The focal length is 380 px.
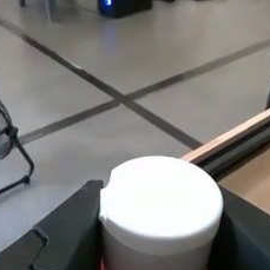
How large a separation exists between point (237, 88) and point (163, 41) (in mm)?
863

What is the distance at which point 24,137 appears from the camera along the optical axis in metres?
1.90

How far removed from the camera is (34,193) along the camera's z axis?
155.5 cm

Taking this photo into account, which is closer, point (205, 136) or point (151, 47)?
point (205, 136)

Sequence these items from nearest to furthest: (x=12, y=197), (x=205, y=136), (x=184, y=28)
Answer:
(x=12, y=197)
(x=205, y=136)
(x=184, y=28)

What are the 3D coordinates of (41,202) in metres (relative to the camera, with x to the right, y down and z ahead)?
(-0.376, 0.270, 1.516)

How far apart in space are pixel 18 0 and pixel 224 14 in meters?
2.06

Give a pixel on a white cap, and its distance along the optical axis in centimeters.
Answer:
(159, 223), 7.8 centimeters

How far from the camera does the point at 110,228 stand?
0.261 ft

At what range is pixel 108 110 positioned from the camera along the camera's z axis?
7.020 ft

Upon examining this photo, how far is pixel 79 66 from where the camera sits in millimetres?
2618

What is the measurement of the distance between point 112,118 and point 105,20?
1.67 meters

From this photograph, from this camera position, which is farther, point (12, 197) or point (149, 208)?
point (12, 197)

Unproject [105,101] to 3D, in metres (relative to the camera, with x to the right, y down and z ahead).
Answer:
(-0.174, -0.190, 2.217)

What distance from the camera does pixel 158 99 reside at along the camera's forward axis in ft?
7.42

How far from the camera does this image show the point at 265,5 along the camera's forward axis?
12.650 ft

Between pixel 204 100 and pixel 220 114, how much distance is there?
0.17 metres

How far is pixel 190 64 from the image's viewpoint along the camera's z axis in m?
2.70
